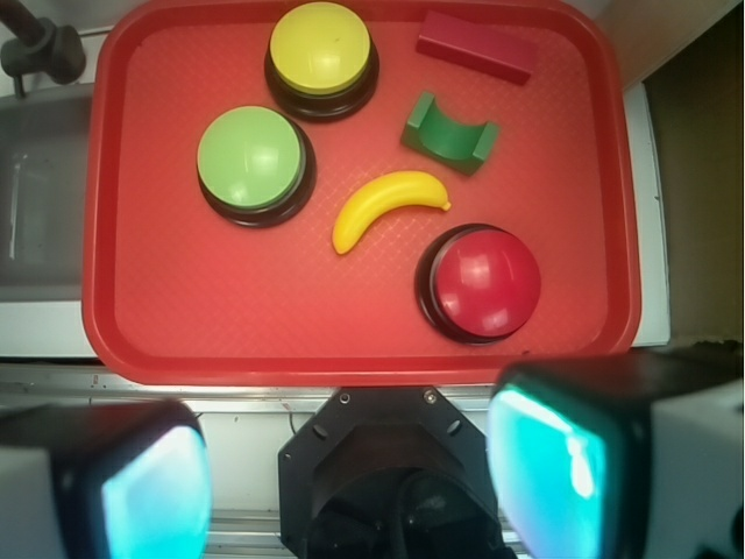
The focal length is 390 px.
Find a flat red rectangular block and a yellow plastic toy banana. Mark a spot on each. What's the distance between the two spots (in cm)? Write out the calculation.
Flat red rectangular block: pixel (477, 47), depth: about 28.5 cm
Yellow plastic toy banana: pixel (384, 206), depth: about 27.1 cm
Difference across the image: about 14.8 cm
Depth difference = 28.5 - 27.1 = 1.4 cm
Straight-line distance = sqrt(difference across the image^2 + depth difference^2) = sqrt(14.8^2 + 1.4^2) = 14.9 cm
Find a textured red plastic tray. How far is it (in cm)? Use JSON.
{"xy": [151, 315], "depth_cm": 28.0}
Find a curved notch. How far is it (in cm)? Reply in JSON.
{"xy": [451, 131], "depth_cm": 28.1}
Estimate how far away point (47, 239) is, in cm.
28.3
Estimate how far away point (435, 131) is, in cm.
27.8
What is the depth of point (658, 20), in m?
0.240
